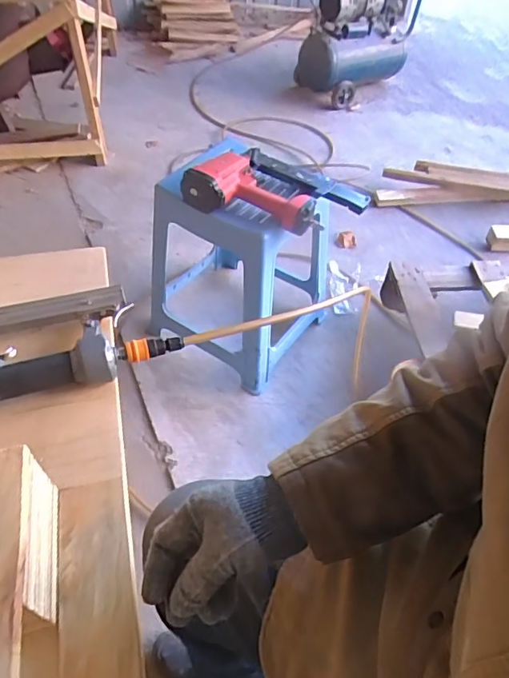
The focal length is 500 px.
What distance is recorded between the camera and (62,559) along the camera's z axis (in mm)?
441

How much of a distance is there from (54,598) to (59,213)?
1382mm

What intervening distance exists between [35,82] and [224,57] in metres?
0.72

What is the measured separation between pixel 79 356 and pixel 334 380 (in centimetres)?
86.3

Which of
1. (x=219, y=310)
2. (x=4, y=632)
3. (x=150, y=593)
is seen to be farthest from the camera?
(x=219, y=310)

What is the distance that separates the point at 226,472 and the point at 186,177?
25.48 inches

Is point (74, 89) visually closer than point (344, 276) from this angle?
No

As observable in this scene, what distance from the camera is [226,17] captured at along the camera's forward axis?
6.388 feet

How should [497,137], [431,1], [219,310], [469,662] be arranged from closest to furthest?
1. [469,662]
2. [219,310]
3. [497,137]
4. [431,1]

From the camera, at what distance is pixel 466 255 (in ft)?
5.17

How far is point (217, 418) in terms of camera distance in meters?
1.21

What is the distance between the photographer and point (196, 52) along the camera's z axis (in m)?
1.93

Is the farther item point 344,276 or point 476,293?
point 344,276

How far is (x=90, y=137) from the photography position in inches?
63.70

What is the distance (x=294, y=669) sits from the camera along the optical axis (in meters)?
0.45

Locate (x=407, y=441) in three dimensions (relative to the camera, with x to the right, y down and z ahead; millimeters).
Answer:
(117, 79, 384)

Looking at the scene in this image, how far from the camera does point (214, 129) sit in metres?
1.77

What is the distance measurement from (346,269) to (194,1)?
1211 millimetres

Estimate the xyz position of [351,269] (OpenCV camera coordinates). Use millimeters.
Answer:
(295, -213, 1522)

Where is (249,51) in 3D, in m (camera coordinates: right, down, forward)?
(-0.021, -1.175, 2.046)

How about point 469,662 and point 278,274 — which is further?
point 278,274

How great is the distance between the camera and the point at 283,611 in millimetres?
486

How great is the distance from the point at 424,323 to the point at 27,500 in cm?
106.4
